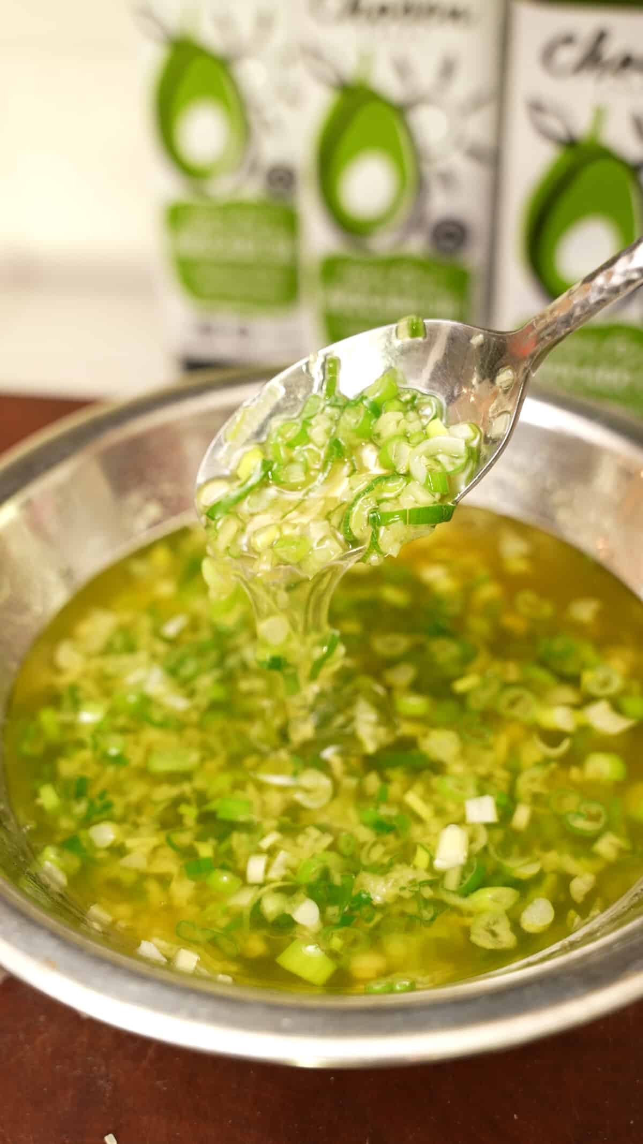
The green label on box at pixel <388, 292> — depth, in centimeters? 70.2 cm or so.
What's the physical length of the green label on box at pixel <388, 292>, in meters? Maybe 0.061 m.
